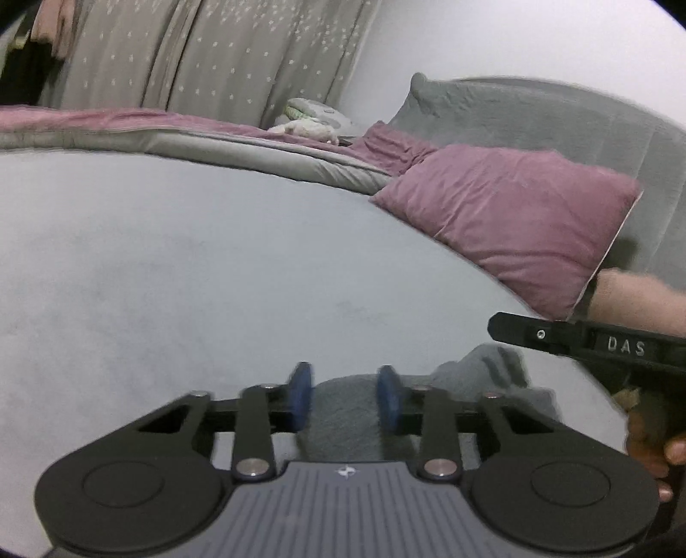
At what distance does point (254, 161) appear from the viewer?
0.802 metres

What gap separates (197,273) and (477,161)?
2.359 ft

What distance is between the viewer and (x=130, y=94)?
1.452 metres

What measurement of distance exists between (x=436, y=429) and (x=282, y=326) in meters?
0.201

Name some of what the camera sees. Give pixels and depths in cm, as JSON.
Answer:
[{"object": "grey headboard", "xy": [536, 116], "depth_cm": 81.3}, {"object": "big pale grey sheet", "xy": [180, 266], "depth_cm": 28.4}, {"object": "pink pillow", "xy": [510, 219], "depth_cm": 57.5}, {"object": "black handle", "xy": [600, 344], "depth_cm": 11.9}]

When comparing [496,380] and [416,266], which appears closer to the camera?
[496,380]

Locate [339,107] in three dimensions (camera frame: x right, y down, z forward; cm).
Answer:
(-4.5, -150.1, 222.6)

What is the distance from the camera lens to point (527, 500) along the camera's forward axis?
4.4 cm

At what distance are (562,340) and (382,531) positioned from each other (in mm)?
153

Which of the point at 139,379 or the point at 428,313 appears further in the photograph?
the point at 428,313

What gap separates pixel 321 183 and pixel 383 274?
59.2 cm

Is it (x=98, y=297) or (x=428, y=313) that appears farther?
(x=428, y=313)

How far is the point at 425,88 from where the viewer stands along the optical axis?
1.305 m

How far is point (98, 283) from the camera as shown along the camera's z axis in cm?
21.3

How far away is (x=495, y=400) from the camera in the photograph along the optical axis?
8.9cm

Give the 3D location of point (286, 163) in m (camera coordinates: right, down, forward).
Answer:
(-0.169, -0.379, 0.843)

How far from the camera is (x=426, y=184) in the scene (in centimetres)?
77.5

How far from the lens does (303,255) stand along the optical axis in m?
0.406
